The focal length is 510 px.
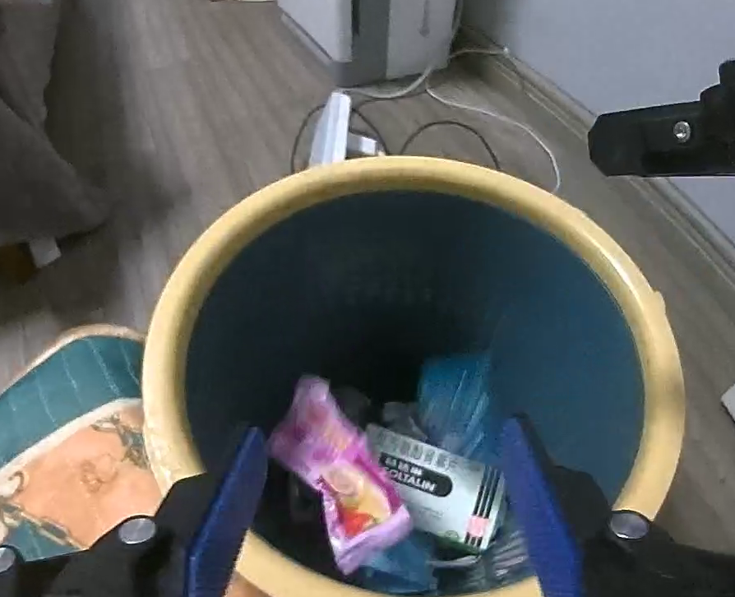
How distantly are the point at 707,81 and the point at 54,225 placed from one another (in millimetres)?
852

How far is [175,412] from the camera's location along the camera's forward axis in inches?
7.83

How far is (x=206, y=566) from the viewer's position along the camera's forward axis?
73mm

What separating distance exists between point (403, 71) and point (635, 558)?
92.5cm

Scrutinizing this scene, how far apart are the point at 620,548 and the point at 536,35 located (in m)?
0.849

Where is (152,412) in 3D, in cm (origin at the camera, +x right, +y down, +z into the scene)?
(-9.1, 4.7, 19.6)

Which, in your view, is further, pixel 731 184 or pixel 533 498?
pixel 731 184

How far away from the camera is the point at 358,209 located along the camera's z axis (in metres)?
0.304

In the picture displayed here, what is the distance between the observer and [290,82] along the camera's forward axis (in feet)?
2.824

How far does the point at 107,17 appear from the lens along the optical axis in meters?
1.161

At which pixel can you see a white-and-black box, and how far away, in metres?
(439, 485), 0.379 metres

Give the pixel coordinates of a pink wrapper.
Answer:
[340,473]

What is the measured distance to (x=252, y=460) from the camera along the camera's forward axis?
0.106 meters

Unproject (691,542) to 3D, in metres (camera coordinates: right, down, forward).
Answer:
(0.322, 0.244, 0.387)

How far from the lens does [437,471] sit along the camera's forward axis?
1.269 ft

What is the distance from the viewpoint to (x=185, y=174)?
700 mm

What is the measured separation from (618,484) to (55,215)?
0.656 meters

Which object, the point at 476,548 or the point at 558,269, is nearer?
the point at 558,269

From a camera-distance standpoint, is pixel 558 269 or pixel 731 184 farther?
pixel 731 184

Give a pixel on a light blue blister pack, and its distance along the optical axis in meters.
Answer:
(455, 399), 0.405 meters

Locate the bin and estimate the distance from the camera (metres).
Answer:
(661, 337), 0.224 metres
